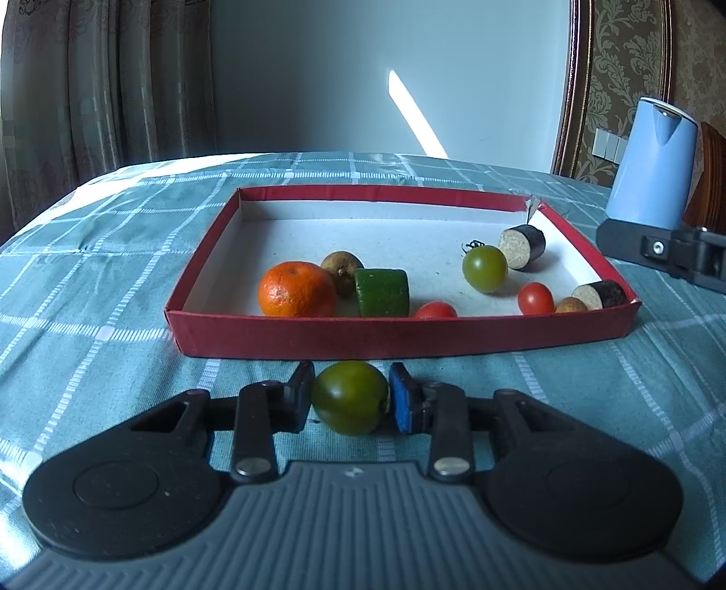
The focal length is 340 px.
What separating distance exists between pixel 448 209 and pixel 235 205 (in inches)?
8.24

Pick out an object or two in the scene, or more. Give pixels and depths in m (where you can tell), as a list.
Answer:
- large green tomato [349, 397]: 0.125 m
- brown fruit [342, 272]: 0.209 m
- blue kettle [651, 172]
- red tray [408, 338]: 0.169 m
- green chunk [381, 292]: 0.188 m

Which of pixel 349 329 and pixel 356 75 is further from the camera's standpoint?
pixel 356 75

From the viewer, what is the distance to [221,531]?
41 mm

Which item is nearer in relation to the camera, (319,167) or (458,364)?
(458,364)

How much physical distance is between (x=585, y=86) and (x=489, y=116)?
0.343 meters

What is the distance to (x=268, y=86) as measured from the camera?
1.024 meters

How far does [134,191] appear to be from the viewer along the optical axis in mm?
404

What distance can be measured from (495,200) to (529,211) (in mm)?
46

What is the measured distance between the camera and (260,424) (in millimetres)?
77

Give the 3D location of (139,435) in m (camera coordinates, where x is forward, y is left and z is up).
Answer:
(0.062, 0.050, -0.035)

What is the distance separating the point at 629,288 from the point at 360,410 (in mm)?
228

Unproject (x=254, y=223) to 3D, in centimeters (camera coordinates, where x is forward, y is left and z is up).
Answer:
(31.3, 9.5, 6.1)

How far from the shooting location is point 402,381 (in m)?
0.115

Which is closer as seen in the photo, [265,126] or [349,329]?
[349,329]

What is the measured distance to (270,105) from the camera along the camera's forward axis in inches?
41.81

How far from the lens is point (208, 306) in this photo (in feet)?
0.688

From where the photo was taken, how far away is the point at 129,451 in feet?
0.183
